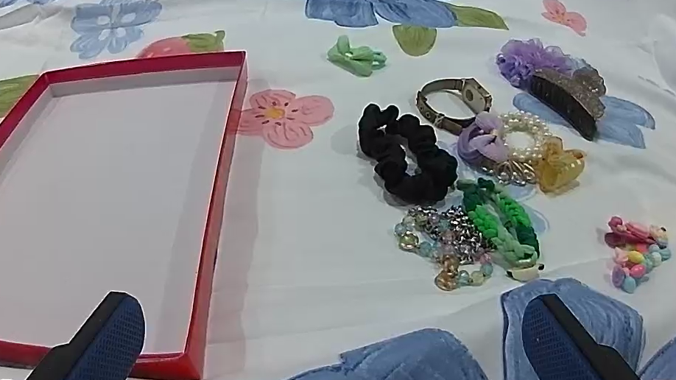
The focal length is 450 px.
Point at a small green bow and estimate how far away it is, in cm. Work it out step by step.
Position in the image: (354, 55)
Opposite edges: (331, 47), (380, 69)
Size in pixels = sqrt((380 - 331)^2 + (69 - 47)^2) = 54 px
Real size: about 5.1 cm
Distance = focal length * real size / size in pixels = 450 * 5.1 / 54 = 42.5 cm
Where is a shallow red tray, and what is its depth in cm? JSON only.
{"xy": [222, 155], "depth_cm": 28.4}
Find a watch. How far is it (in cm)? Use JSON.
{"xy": [453, 99], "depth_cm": 40.0}
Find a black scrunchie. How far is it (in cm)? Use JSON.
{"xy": [408, 155], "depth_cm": 32.2}
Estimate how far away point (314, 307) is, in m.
0.23
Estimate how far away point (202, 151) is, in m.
0.33
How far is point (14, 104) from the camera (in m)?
0.36
